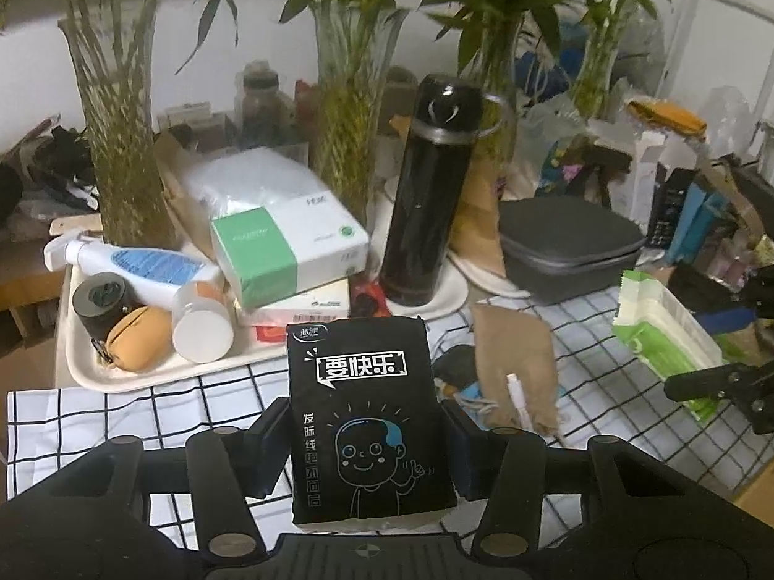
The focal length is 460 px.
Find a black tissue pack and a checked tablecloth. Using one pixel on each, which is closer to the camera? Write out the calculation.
Black tissue pack: at (367, 417), depth: about 13.7 cm
Checked tablecloth: at (61, 417), depth: about 32.7 cm
Depths: 13.7 < 32.7
Closer: black tissue pack
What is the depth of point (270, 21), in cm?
82.2
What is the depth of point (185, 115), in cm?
79.3
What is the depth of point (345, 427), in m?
0.135
